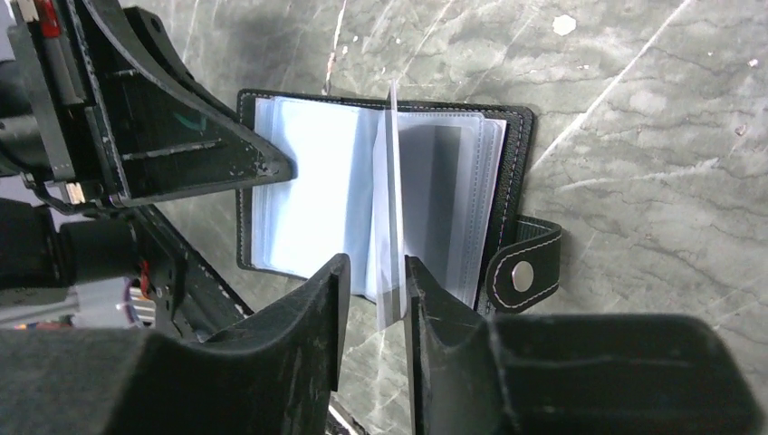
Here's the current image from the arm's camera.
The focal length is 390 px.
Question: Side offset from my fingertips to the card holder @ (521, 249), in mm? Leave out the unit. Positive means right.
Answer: 48

